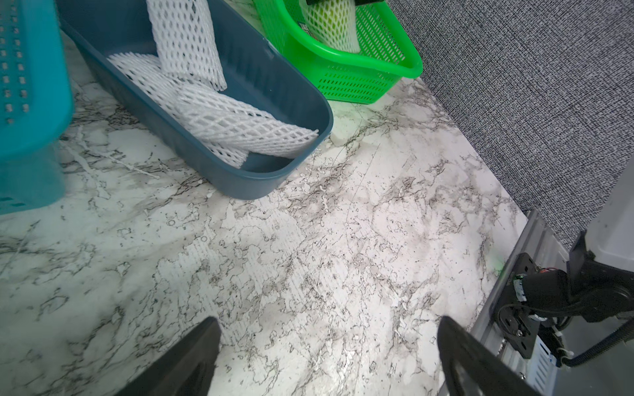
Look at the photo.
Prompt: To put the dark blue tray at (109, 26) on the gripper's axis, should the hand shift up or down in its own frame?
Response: Up

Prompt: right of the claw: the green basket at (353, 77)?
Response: Yes

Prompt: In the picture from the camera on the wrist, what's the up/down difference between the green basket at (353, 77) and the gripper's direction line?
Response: 9 centimetres up

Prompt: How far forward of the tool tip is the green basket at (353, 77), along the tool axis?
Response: Around 31 centimetres

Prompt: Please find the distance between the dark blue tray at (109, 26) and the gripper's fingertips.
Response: Around 32 centimetres

